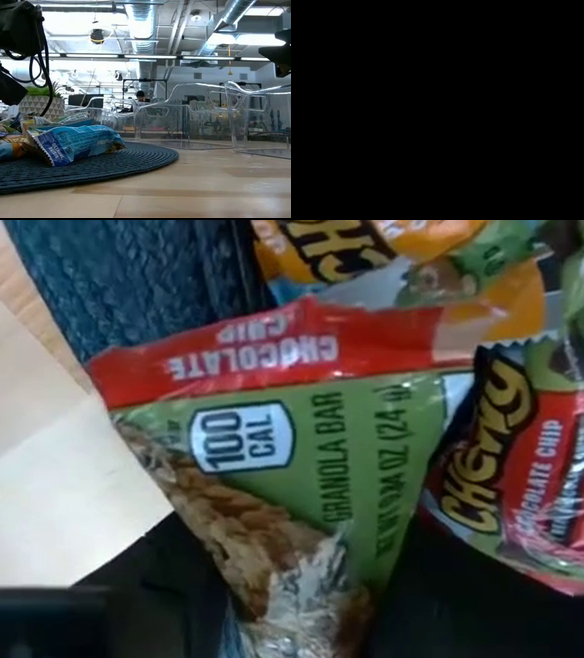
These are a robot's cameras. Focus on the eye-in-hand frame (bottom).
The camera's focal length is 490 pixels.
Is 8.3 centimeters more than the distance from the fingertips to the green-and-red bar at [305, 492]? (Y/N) Y
